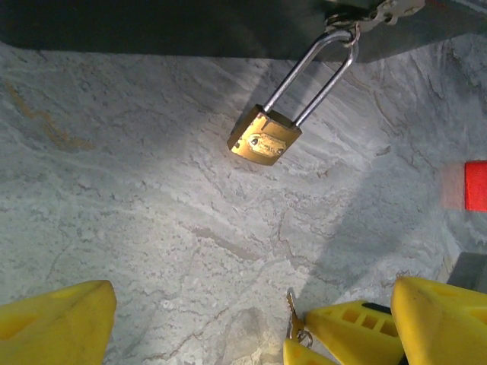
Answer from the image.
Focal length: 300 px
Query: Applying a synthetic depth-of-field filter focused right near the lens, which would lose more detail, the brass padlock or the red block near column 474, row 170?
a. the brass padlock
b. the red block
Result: b.
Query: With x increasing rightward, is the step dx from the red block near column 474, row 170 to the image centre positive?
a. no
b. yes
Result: a.
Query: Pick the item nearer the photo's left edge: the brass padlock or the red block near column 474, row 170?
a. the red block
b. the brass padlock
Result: b.
